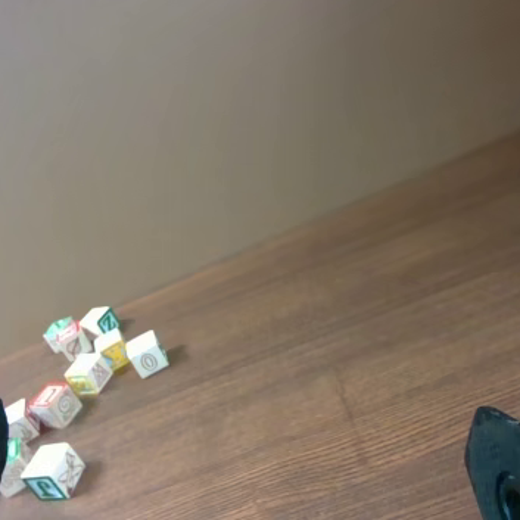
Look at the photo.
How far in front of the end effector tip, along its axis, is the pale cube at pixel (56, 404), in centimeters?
27.4 cm or so.
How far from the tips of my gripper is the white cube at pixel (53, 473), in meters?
0.323 m in a straight line.
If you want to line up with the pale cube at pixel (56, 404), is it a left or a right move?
Left, I think.
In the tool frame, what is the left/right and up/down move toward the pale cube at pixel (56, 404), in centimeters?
Move the gripper 17.1 cm left and 24.3 cm down.
